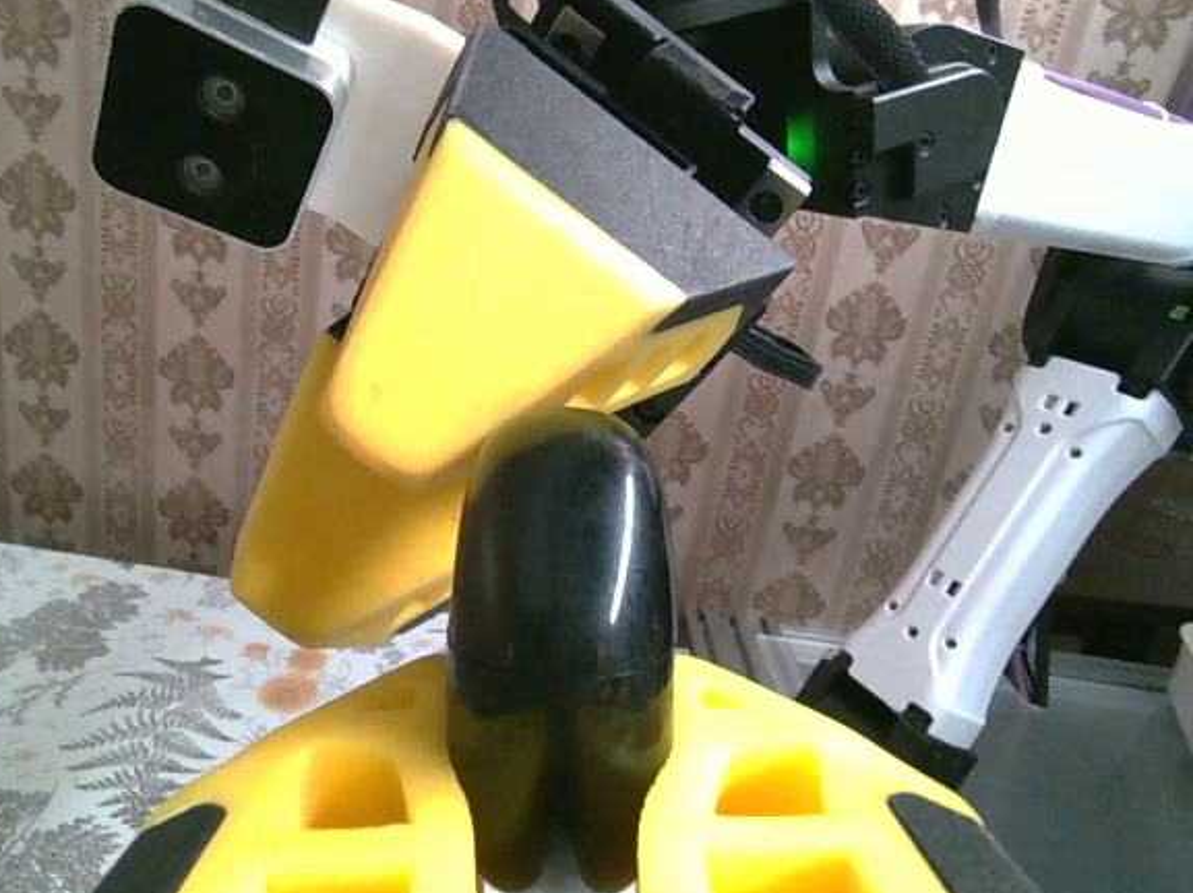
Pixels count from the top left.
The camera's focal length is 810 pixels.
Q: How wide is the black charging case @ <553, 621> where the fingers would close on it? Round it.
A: 0.02 m
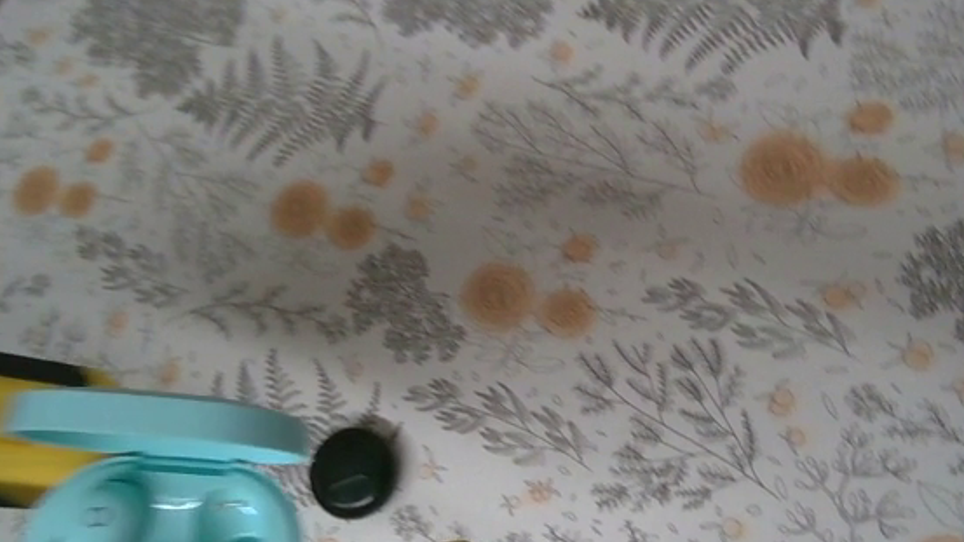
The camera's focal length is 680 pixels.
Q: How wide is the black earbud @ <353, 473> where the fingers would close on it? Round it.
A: 0.05 m
